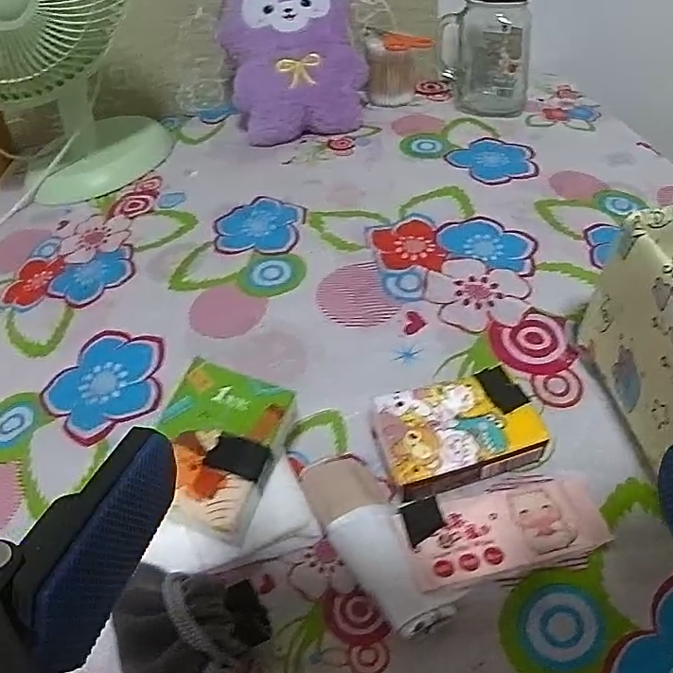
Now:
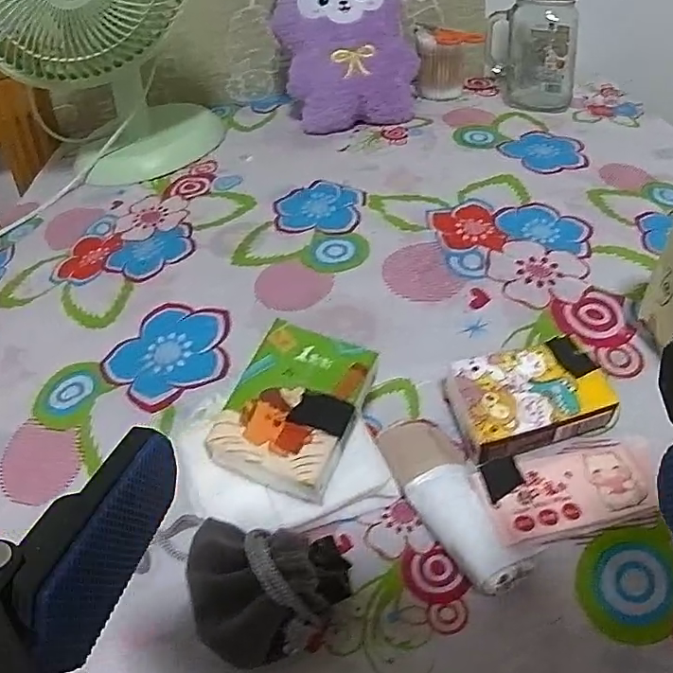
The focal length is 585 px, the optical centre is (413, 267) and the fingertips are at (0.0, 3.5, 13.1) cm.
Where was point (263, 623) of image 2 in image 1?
[185, 664]
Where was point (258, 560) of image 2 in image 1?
[174, 606]
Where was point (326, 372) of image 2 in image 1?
[241, 414]
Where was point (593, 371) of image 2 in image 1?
[524, 405]
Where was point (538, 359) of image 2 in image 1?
[466, 392]
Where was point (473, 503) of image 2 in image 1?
[393, 546]
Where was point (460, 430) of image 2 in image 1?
[385, 467]
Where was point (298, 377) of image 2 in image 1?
[215, 419]
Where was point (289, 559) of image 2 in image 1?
[204, 605]
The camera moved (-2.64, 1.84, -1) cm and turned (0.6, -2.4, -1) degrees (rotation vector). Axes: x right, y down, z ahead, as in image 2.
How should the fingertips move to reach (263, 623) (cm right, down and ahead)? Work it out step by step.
Match in image 1: (185, 664)
Lens distortion: too large to triangulate
Estimated depth ≈ 17.6 cm
Right of the camera ≈ -5.4 cm
Down from the camera ≈ 12.7 cm
From the fingertips = (right, down, depth) - fingertips = (-5.4, 12.7, 17.6) - (0.0, 3.5, 13.1) = (-5.4, 9.2, 4.5) cm
Would the fingertips close on that exact spot? no
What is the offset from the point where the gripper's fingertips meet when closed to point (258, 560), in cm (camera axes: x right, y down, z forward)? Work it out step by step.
Match in image 1: (174, 606)
Lens distortion: too large to triangulate
Estimated depth ≈ 18.7 cm
Right of the camera ≈ -5.6 cm
Down from the camera ≈ 10.6 cm
From the fingertips = (right, down, depth) - fingertips = (-5.6, 10.6, 18.7) - (0.0, 3.5, 13.1) = (-5.6, 7.1, 5.6) cm
Would the fingertips close on that exact spot? no
